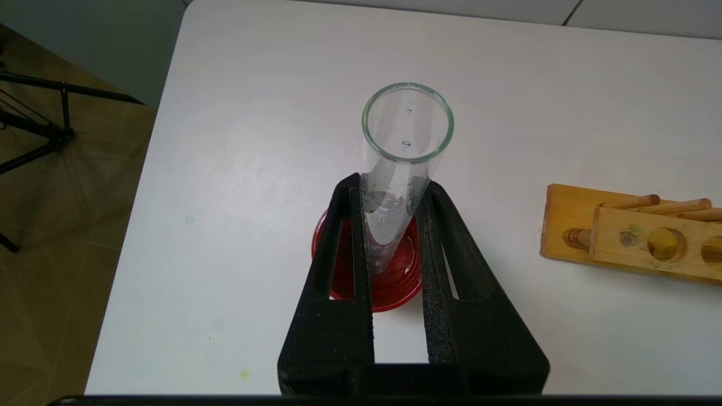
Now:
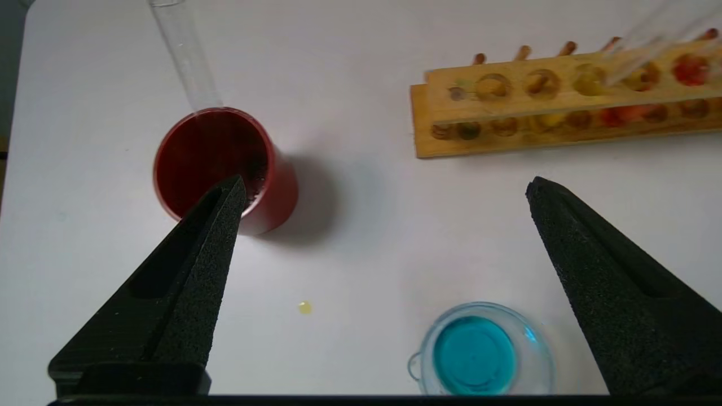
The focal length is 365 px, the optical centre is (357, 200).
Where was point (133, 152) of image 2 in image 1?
[262, 173]
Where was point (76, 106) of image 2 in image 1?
[215, 113]
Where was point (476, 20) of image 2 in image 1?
[634, 125]
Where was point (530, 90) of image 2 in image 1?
[704, 253]
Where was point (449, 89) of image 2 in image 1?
[621, 232]
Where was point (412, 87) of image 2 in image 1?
[551, 185]
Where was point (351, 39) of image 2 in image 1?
[499, 113]
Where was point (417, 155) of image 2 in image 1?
[541, 252]
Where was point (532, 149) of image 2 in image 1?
[660, 277]
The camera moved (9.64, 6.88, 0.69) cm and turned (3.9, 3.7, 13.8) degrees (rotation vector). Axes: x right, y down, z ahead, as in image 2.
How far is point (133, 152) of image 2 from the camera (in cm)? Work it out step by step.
Same point in image 1: (262, 173)
Lens distortion: small
With the camera's turn undone = (262, 173) rotated by (-3.9, -3.7, -13.8) degrees = (236, 224)
Parallax in x = 236 - 133 = 103 px
Pixels from centre = 236 - 357 = -121 px
Depth = (focal length * move right - pixels from centre * move ahead) / parallax = (365 * 9.64 - (-121) * 0.69) / 103 = (3518.6 - (-83.49)) / 103 = 3602.09 / 103 = 35.0 cm
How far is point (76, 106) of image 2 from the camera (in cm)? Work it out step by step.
Same point in image 1: (215, 113)
Lens distortion: small
With the camera's turn undone = (215, 113) rotated by (-3.9, -3.7, -13.8) degrees = (175, 176)
Parallax in x = 175 - 76 = 99 px
Pixels from centre = 175 - 357 = -182 px
Depth = (focal length * move right - pixels from centre * move ahead) / parallax = (365 * 9.64 - (-182) * 0.69) / 99 = (3518.6 - (-125.58)) / 99 = 3644.18 / 99 = 36.8 cm
